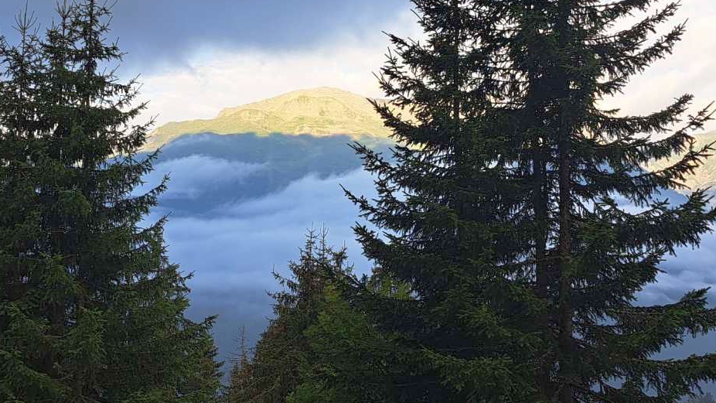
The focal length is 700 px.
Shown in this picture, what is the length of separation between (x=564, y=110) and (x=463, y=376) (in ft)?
15.3

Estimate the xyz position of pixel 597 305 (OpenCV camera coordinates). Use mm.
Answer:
(4064, 1713, 12305)

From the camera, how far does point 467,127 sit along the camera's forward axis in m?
12.2

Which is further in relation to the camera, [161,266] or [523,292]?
[161,266]

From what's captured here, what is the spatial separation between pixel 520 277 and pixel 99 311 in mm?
8044

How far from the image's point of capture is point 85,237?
1487 centimetres

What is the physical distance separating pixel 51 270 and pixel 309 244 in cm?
1794

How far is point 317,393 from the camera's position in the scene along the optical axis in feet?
51.4

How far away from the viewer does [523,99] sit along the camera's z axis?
42.2ft

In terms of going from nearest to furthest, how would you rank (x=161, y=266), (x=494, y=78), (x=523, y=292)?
(x=523, y=292) → (x=494, y=78) → (x=161, y=266)

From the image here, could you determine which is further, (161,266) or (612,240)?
(161,266)

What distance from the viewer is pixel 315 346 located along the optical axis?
13.7 meters

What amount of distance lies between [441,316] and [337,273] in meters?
3.09

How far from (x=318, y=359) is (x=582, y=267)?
27.2 feet

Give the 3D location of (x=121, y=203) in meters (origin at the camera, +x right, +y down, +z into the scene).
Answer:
(-5.25, 0.00, 15.41)

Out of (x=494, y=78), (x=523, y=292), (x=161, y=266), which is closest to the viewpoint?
(x=523, y=292)

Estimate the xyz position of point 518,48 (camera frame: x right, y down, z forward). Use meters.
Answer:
(2.83, -2.73, 12.22)

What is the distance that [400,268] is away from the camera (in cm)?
1332

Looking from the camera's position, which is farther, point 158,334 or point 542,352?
point 158,334

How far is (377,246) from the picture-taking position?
13282 mm

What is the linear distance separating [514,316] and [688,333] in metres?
3.87

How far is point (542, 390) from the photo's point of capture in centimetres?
1205

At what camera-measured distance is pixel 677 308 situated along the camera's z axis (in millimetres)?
11049
